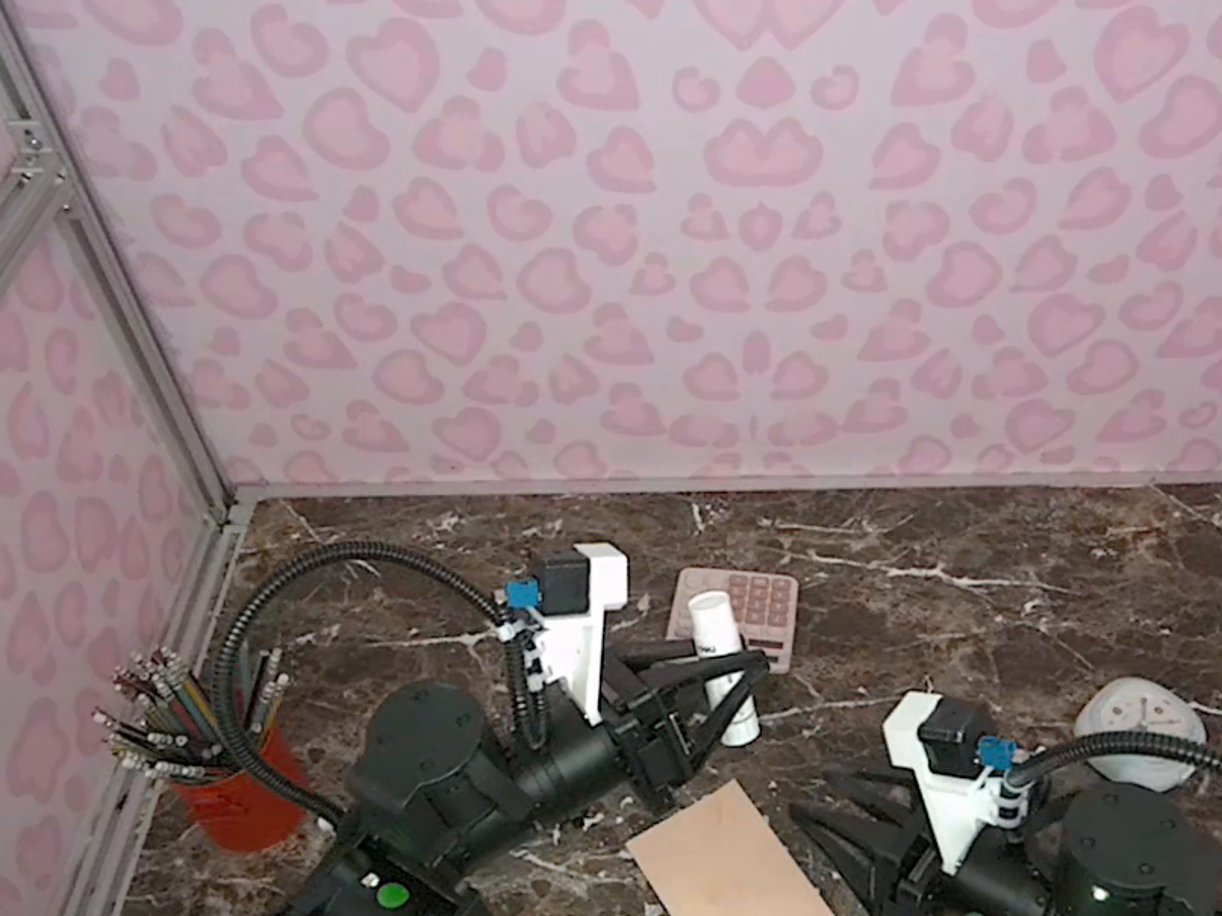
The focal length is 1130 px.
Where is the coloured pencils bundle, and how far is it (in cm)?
(161, 718), 86.0 cm
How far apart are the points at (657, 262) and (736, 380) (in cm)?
15.9
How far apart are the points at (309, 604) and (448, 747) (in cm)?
66.8
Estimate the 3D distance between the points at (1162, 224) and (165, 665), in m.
0.93
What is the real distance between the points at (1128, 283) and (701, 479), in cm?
47.8
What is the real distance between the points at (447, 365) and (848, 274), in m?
0.41
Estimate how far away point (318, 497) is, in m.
1.23
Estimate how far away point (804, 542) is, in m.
1.19
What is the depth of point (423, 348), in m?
1.14
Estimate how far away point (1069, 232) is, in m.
1.04
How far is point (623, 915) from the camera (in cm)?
92.6
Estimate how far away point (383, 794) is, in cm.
51.7
